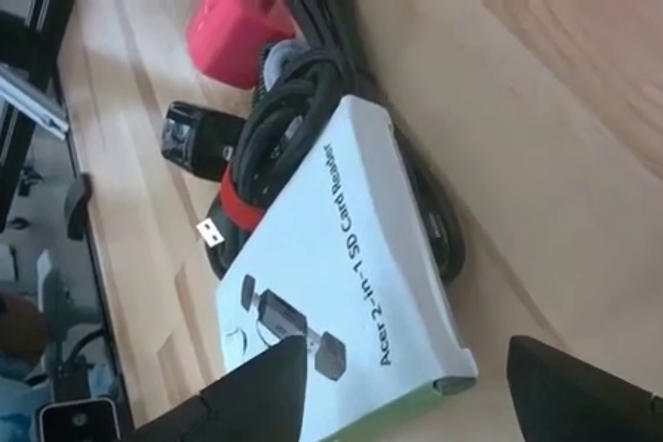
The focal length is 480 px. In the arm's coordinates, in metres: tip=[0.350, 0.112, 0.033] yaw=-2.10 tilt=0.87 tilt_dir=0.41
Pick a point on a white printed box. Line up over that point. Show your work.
White printed box: at (331, 297)
Going straight down, the gripper lands at: (411, 352)
Error right in the image: about -0.026 m
Error up in the image: about 0.014 m
Image right, in the arm's axes = (cos(yaw), sin(yaw)) = (cos(-2.10), sin(-2.10)) = (-0.505, -0.863)
Image up, in the arm's axes = (-sin(yaw), cos(yaw)) = (0.863, -0.505)
Move = error right * image right + error up * image up = -0.026 * (-0.505, -0.863) + 0.014 * (0.863, -0.505) = (0.025, 0.015) m
New position = tip + move = (0.350, 0.112) + (0.025, 0.015) = (0.375, 0.127) m
Length of the move = sqrt(0.025^2 + 0.015^2) = 0.029 m
Lined up to begin with (within 0.02 m)? 0.029 >= 0.02, so no
